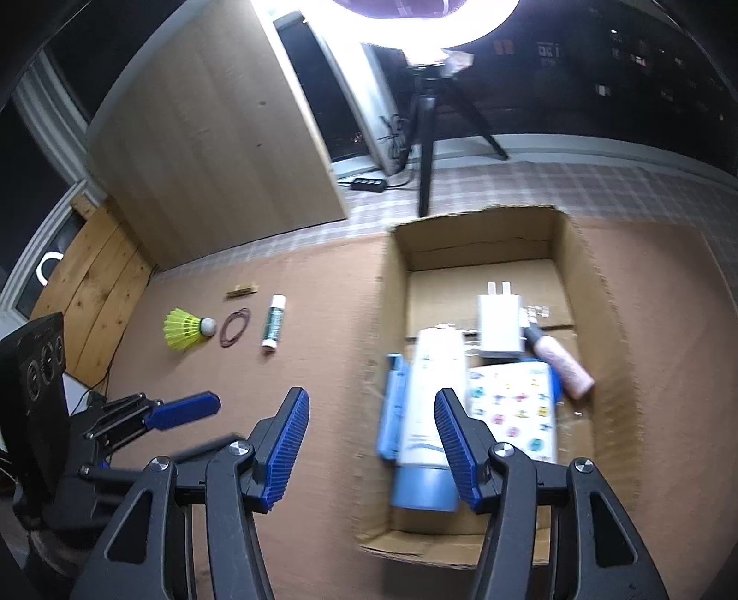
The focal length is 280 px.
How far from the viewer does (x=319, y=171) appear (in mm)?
345

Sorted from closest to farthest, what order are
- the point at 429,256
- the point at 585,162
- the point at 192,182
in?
1. the point at 429,256
2. the point at 585,162
3. the point at 192,182

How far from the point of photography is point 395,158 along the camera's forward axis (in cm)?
39.2

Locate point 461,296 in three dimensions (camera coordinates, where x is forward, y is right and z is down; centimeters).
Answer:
(25.7, 8.5, -2.2)

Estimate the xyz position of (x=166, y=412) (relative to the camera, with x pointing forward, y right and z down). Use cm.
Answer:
(15.3, -14.2, 6.4)

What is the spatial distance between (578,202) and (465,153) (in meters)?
0.201

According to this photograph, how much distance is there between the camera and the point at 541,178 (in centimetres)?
31.4

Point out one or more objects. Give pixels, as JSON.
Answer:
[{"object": "glaring ring light", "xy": [391, 22]}]

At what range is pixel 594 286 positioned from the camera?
0.535ft

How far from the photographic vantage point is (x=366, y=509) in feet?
0.473

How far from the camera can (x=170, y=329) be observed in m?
0.339

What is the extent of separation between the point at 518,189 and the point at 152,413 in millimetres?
458

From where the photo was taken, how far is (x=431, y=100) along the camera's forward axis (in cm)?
25.5

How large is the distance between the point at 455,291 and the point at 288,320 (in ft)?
0.624

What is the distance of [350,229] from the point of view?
1.251ft

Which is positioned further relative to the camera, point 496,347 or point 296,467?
point 296,467

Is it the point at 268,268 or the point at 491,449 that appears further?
the point at 268,268

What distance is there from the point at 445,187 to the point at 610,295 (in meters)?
0.284
